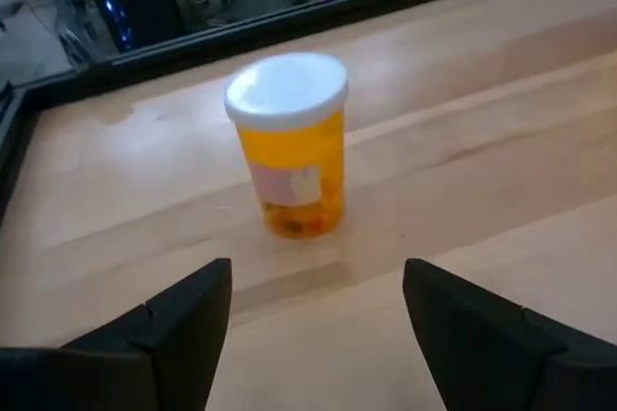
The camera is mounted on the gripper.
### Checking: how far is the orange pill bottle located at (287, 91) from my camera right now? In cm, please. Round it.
Around 13 centimeters.

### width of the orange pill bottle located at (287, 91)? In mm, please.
My estimate is 40 millimeters.

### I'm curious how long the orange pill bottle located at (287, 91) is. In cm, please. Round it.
Roughly 8 centimeters at its longest.

